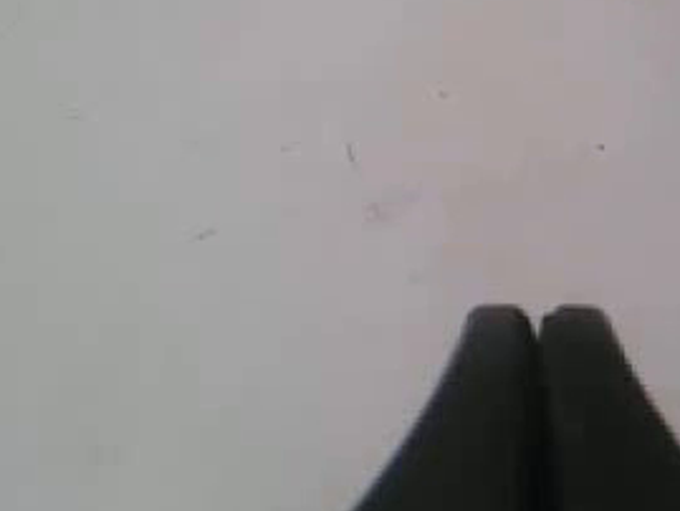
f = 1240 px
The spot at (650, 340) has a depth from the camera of two hundred forty-four millimetres.
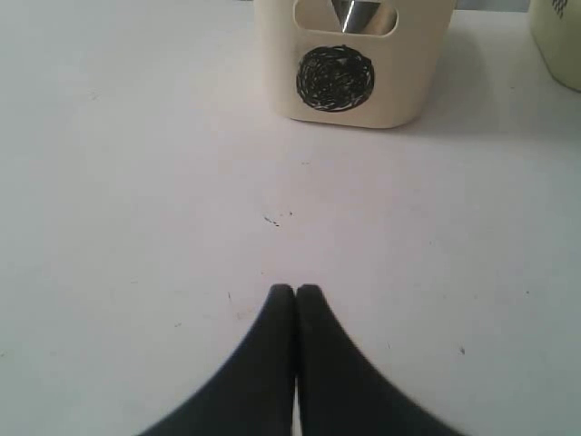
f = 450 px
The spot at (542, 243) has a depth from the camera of three hundred twenty millimetres.
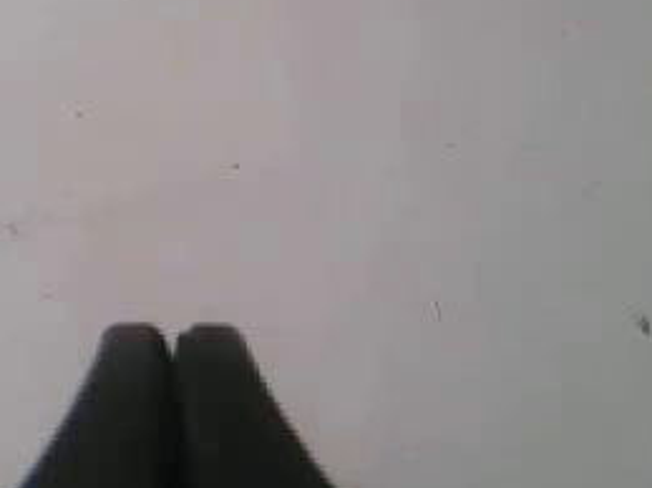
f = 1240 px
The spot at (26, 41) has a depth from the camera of two hundred ninety-one millimetres.
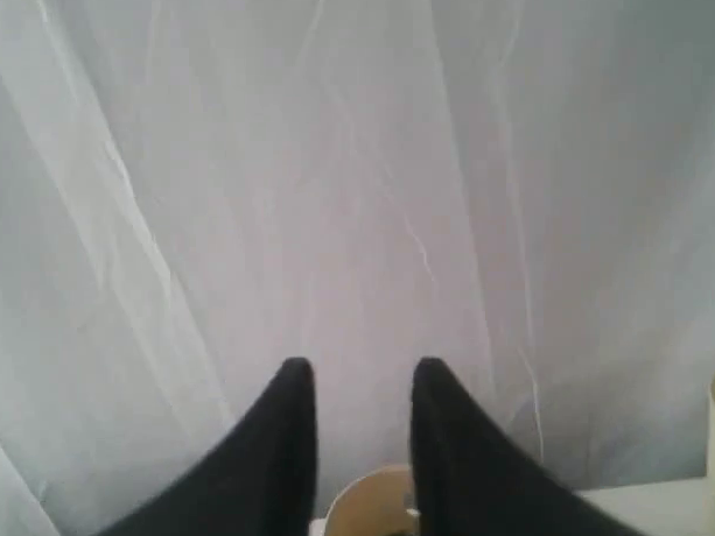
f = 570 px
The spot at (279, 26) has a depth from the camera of four hundred twenty-six millimetres.
